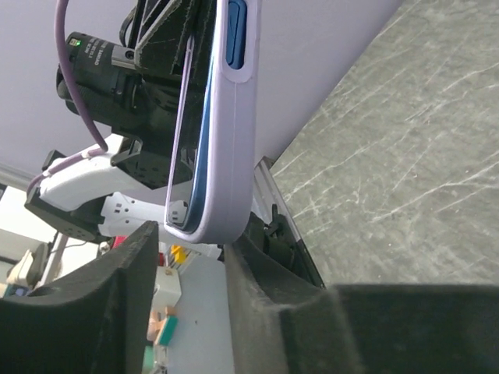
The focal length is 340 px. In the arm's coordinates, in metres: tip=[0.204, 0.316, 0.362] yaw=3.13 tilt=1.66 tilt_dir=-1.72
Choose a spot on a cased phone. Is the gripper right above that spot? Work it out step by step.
Cased phone: pixel (221, 132)
Where the gripper would land: right of the image
Error right in the image ≈ 0.062 m (as if seen from straight overhead; perspective puts the point's pixel left of the landing spot)
Error up in the image ≈ -0.030 m
Image right, in the arm's axes = (cos(yaw), sin(yaw)) = (cos(3.13), sin(3.13)) = (-1.000, 0.012)
Image up, in the arm's axes = (-sin(yaw), cos(yaw)) = (-0.012, -1.000)
Move = error right * image right + error up * image up = 0.062 * (-1.000, 0.012) + (-0.030) * (-0.012, -1.000) = (-0.062, 0.031) m
Goal = tip + move = (0.204, 0.316) + (-0.062, 0.031) = (0.142, 0.347) m
Length of the move = sqrt((-0.062)^2 + 0.031^2) = 0.069 m
Lined up (within 0.02 m)? 0.069 >= 0.02, so no
